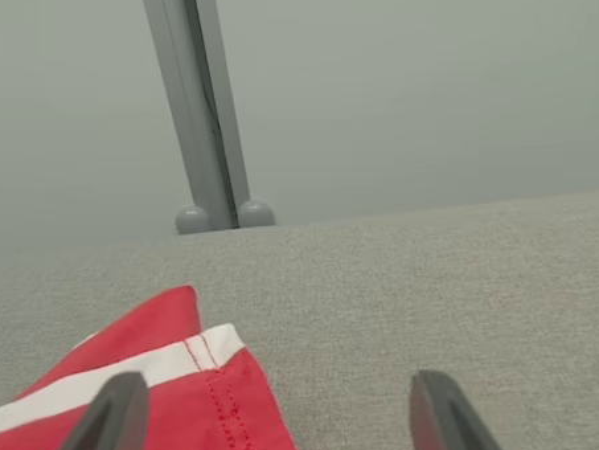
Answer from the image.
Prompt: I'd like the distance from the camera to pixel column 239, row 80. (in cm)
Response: 67.6 cm, roughly.

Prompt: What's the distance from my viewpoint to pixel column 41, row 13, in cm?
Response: 65.3 cm from the camera.

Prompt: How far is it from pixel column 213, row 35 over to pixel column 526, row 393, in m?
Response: I get 0.515 m.

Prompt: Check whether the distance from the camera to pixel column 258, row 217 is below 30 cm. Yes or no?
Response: no

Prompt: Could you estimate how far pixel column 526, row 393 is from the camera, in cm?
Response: Somewhere near 23.7 cm.

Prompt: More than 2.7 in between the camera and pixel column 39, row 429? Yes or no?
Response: yes

